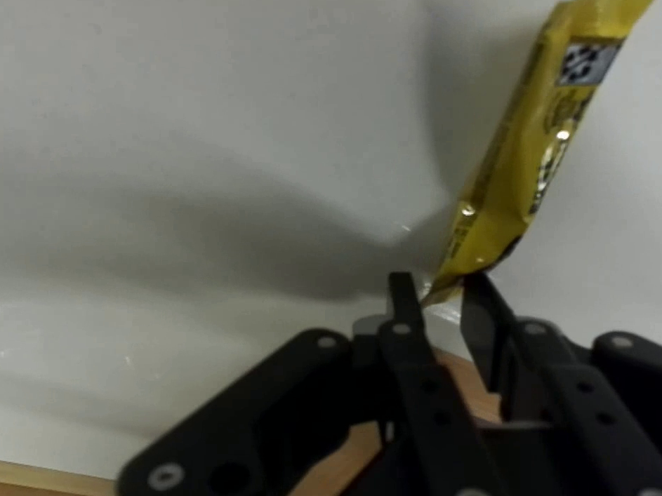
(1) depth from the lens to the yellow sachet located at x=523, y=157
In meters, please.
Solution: roughly 0.135 meters
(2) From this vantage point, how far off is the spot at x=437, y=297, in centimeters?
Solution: roughly 17.8 centimeters
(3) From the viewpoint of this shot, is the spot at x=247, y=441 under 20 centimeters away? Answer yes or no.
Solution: yes
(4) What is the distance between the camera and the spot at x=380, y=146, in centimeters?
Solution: roughly 14.5 centimeters
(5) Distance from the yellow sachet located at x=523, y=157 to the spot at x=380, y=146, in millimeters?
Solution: roughly 39 millimeters
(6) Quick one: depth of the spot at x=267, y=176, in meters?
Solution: roughly 0.148 meters
